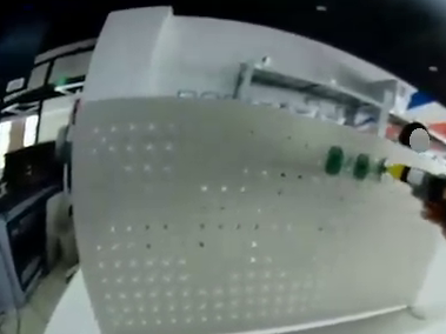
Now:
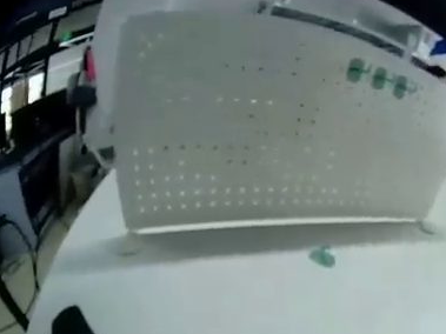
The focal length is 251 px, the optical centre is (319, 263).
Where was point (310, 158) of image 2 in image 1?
[289, 266]
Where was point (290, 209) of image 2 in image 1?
[271, 319]
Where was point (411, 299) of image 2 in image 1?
out of view
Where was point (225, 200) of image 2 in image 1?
[202, 315]
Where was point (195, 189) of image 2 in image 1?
[169, 305]
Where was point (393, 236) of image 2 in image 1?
[383, 332]
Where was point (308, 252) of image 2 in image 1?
out of view
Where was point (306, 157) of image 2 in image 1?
[285, 265]
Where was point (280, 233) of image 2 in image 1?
out of view
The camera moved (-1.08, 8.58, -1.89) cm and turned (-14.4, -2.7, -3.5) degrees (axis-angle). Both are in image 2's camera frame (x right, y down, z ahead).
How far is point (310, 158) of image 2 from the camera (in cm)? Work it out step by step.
In image 1: (289, 266)
Lens distortion: too large to triangulate
Depth: about 40.9 cm
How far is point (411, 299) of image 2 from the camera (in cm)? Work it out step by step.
In image 1: out of view, so can't triangulate
Depth: about 40.0 cm
